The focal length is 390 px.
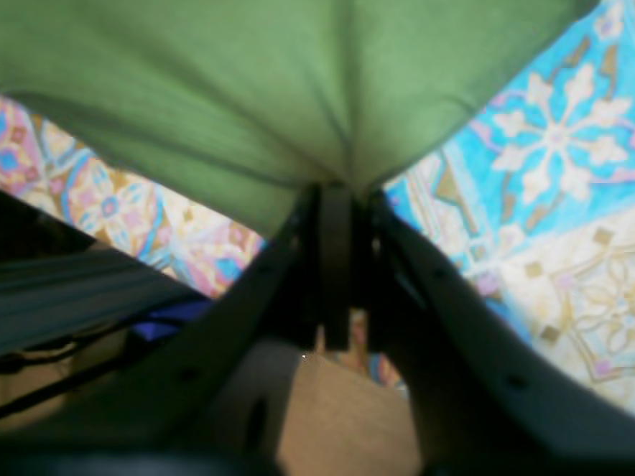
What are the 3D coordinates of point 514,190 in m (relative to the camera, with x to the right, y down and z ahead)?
(0.098, -0.024, 0.188)

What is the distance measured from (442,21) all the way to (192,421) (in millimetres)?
172

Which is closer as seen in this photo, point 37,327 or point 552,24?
point 552,24

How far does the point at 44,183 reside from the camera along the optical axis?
0.997ft

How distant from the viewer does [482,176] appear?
193 mm

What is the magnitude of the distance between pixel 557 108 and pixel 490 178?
1.71 inches

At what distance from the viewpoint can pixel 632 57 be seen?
16.5 cm

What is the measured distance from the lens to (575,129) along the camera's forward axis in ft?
0.577

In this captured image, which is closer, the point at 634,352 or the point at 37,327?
the point at 634,352

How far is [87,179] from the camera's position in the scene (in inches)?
11.36

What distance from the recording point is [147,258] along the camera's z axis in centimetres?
27.3

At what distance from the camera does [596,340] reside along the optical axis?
179 millimetres

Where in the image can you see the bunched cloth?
[233,70]

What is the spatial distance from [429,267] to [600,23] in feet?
0.562

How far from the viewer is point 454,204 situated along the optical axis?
0.653 ft

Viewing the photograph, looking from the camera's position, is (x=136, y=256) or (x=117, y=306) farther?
(x=117, y=306)

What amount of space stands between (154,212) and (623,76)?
27.2 centimetres

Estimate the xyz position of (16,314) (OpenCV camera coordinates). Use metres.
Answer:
(-0.255, 0.065, 0.355)
